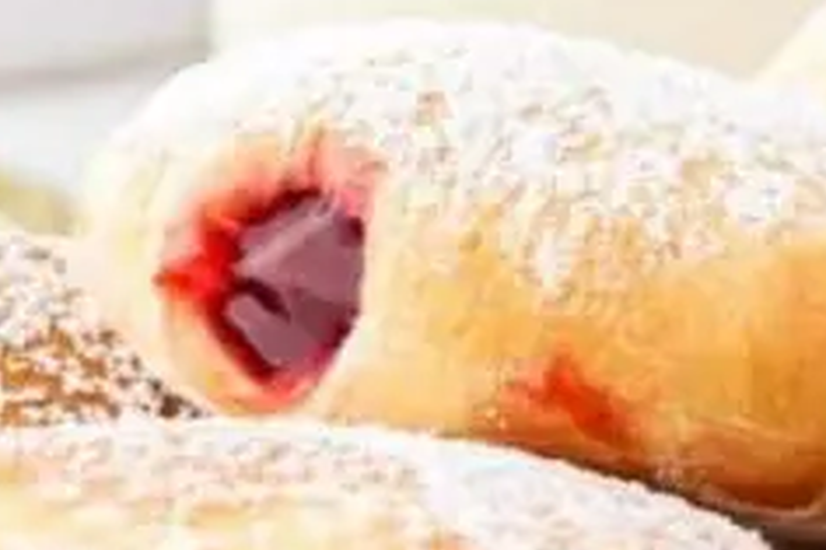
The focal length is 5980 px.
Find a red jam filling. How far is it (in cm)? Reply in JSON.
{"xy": [278, 285], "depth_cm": 48.8}
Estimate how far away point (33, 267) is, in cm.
53.6
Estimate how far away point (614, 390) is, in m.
0.471
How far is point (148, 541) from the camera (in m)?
0.436
